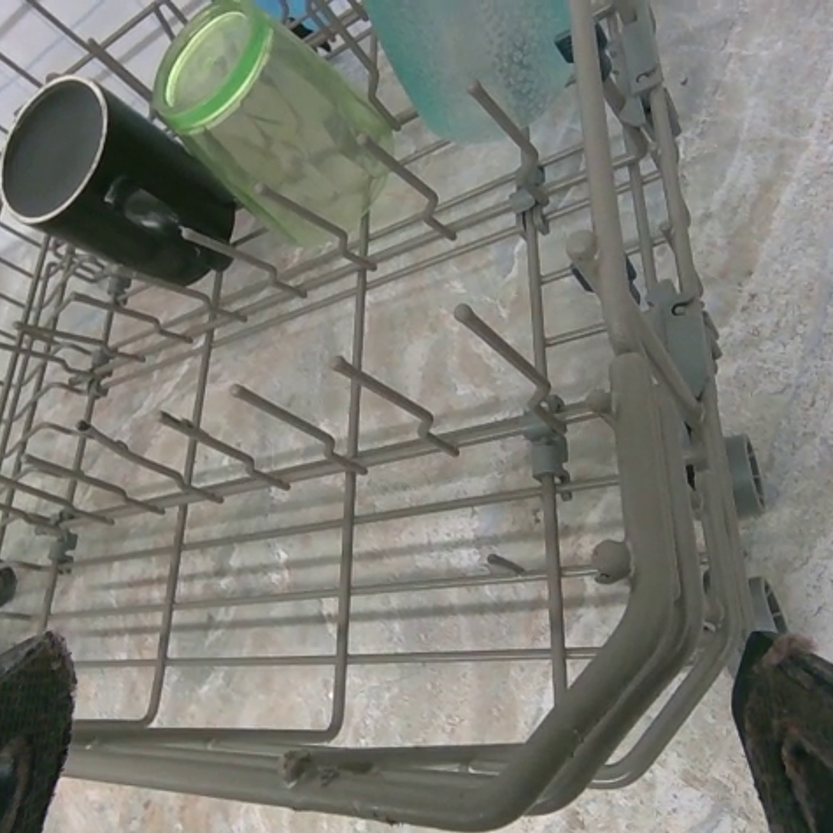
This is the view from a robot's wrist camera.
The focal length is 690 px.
If the photo is rotated 180 degrees, on which side of the black mug does the green cup appear, left or right?
Left.
If the gripper must move toward the black mug, should it shift right or left in this view?
Left.
